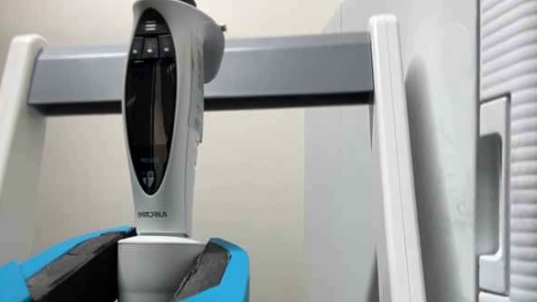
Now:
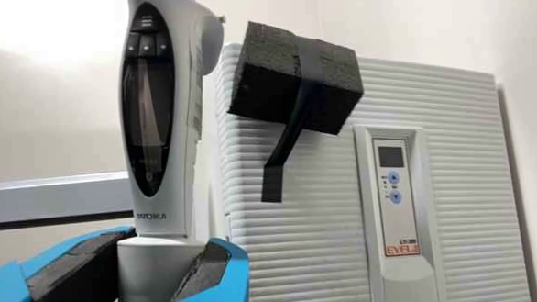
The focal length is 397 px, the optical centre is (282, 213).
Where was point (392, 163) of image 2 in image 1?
out of view
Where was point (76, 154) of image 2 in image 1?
hidden
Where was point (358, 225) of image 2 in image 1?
out of view
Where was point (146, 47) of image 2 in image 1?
moved
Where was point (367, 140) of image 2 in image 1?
out of view
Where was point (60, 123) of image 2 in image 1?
hidden
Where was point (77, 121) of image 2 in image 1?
hidden
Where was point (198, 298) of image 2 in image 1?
on the gripper
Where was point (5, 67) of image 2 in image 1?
out of view
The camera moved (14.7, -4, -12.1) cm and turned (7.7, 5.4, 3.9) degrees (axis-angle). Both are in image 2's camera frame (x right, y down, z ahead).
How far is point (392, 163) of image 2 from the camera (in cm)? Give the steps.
Same point in image 1: out of view, so can't triangulate
Depth: about 39.3 cm
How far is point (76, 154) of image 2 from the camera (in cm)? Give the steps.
Same point in image 1: hidden, so can't triangulate
Depth: about 109.3 cm
